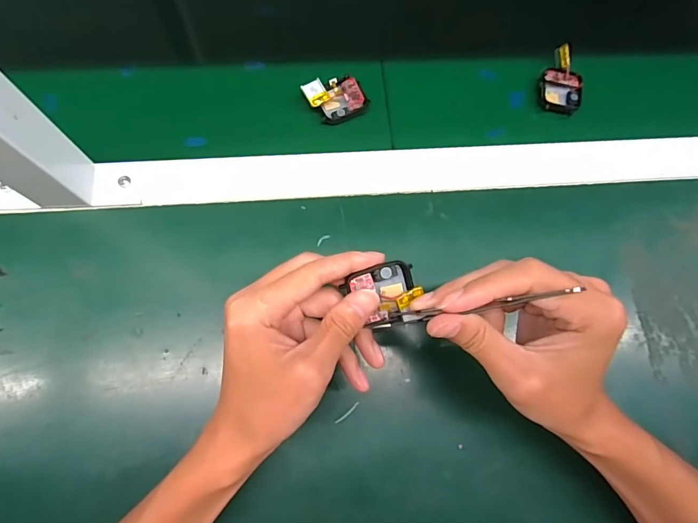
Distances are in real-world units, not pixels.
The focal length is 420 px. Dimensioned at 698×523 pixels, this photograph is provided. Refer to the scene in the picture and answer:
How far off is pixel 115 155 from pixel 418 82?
0.281m

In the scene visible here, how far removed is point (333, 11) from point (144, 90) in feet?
2.738

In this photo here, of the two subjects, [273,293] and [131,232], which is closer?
[273,293]

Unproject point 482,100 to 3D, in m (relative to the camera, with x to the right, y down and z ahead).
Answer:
(0.125, -0.152, 0.408)

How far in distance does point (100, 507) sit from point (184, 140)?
0.290 m

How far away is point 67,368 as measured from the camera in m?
0.308

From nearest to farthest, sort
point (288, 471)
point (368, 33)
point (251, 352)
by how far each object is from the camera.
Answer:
point (251, 352)
point (288, 471)
point (368, 33)

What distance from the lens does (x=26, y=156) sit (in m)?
0.261

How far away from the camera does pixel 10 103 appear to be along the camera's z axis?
0.802ft

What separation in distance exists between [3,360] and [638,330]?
1.647 ft

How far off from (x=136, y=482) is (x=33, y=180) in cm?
22.7

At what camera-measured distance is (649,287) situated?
37.5 centimetres

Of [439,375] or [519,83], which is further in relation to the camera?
[519,83]

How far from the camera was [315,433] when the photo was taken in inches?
12.51

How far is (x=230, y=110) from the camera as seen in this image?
0.370 metres

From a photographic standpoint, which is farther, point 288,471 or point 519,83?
point 519,83

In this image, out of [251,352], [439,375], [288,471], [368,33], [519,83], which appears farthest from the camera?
[368,33]

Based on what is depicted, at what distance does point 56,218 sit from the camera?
0.335 m

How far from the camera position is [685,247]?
390 millimetres

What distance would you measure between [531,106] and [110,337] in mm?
426

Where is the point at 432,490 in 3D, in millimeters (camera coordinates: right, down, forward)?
(61, 168, 315)

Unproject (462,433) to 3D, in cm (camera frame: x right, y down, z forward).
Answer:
(8.6, 13.2, 33.0)

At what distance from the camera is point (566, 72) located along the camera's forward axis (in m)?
0.409
